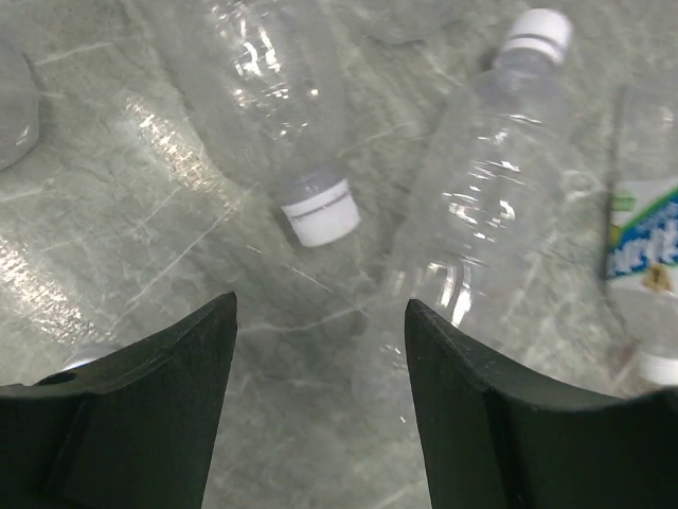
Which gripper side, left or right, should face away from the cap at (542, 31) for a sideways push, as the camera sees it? Left
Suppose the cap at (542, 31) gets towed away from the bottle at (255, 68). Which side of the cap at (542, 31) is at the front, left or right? Right
